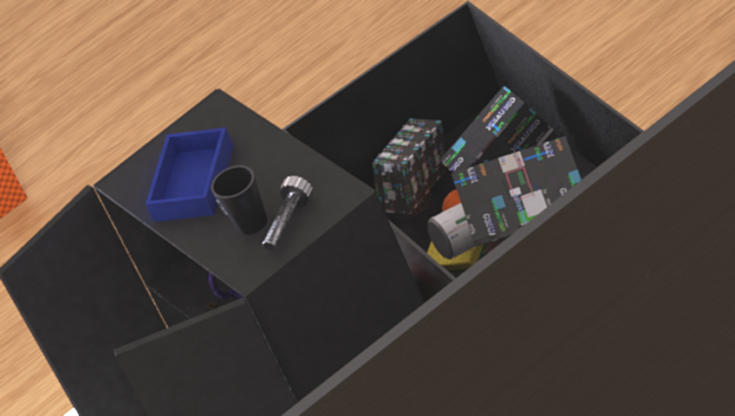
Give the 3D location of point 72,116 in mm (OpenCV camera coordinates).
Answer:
(-692, -214, 7100)

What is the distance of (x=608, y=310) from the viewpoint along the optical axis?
4.354 metres

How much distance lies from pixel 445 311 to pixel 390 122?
3.607 ft

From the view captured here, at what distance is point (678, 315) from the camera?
444.7cm

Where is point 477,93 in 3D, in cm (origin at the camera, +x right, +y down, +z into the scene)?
(19.2, -20.1, 529.4)

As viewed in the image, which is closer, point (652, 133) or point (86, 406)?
point (652, 133)

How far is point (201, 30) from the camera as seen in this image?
717.8 centimetres

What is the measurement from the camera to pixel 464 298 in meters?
4.170

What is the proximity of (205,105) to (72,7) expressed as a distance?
265.2cm

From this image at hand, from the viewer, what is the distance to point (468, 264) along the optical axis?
4.933 metres

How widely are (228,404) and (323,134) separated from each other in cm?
72.5

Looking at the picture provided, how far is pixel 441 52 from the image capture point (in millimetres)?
5207

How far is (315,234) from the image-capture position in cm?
451.7

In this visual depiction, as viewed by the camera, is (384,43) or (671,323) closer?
(671,323)

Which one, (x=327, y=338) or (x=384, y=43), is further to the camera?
(x=384, y=43)

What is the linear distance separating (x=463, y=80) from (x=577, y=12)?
1.571 metres

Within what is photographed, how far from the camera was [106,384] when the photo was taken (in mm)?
4919
